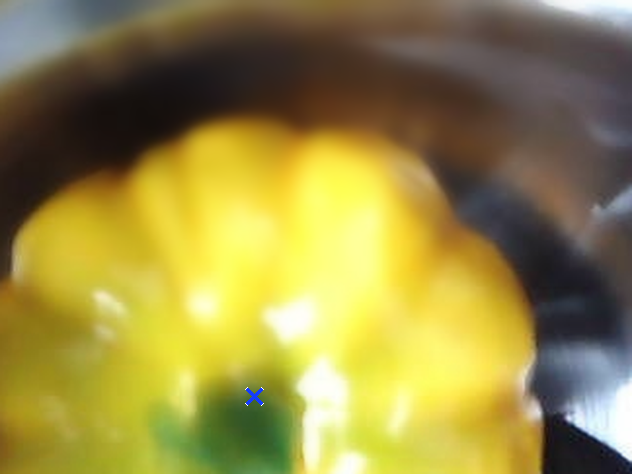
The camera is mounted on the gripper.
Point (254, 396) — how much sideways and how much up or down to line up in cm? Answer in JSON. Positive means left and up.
{"left_cm": 0.1, "up_cm": 2.1}
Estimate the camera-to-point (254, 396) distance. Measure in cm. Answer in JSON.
{"estimate_cm": 9.6}
